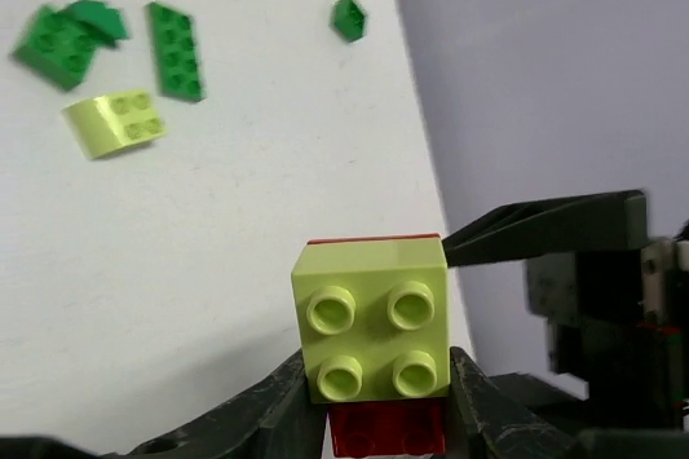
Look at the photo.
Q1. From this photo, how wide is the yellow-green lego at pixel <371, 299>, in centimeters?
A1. roughly 3.1cm

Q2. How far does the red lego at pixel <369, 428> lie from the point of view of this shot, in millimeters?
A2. It's 122mm away.

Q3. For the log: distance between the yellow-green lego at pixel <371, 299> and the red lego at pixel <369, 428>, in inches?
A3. The distance is about 1.5in.

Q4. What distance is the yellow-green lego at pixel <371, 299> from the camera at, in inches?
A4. It's roughly 4.0in from the lens.

